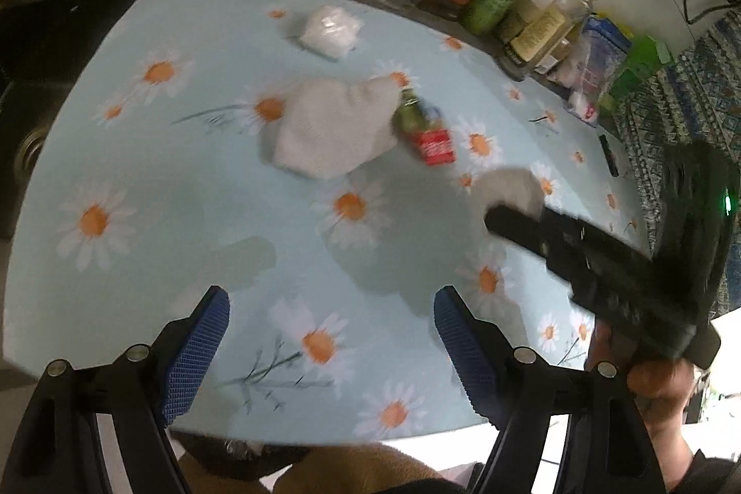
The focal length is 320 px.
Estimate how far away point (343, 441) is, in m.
0.17
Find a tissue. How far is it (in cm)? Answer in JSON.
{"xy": [333, 128], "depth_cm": 20.1}
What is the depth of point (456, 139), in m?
0.28
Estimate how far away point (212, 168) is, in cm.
20.8
